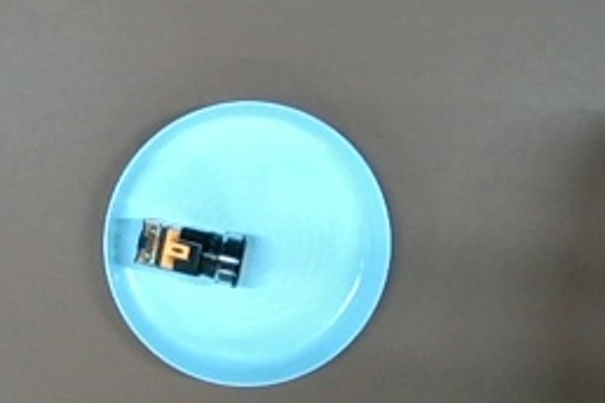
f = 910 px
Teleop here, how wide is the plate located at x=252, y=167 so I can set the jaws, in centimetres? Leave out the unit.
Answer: 18.8
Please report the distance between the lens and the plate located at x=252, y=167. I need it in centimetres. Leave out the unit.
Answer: 60.3
